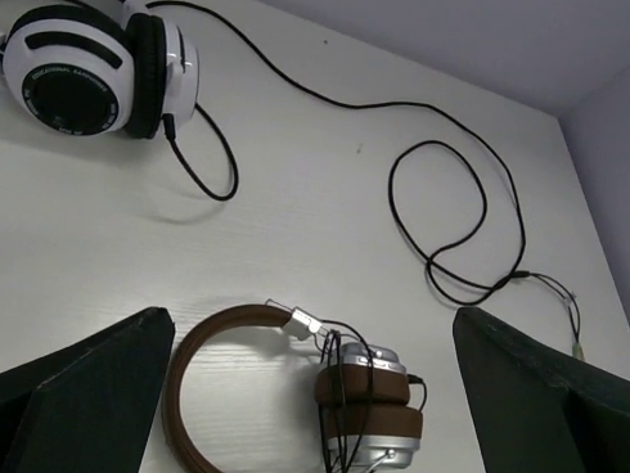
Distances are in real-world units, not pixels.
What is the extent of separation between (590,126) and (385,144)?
0.445 metres

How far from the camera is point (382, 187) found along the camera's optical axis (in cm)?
59.2

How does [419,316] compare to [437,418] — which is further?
[419,316]

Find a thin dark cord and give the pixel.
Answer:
[323,424]

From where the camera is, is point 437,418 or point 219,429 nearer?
point 219,429

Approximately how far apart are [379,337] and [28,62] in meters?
0.372

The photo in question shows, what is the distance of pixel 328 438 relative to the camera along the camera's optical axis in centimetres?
38.9

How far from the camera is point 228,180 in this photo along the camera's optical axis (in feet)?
1.612

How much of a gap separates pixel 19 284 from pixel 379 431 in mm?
284

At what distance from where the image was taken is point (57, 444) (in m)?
0.087

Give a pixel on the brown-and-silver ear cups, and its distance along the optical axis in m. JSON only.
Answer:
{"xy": [368, 413], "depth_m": 0.372}

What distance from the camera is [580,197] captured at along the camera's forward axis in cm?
81.2

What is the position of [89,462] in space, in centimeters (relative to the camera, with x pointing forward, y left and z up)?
(9.8, 4.5, -4.5)

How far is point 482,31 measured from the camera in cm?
71.4

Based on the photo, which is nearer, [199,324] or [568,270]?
[199,324]

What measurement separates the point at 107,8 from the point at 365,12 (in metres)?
0.325

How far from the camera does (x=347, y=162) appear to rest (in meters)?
0.583

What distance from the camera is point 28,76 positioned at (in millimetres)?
366

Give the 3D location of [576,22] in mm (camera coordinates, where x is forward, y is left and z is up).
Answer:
(714, -373, 304)
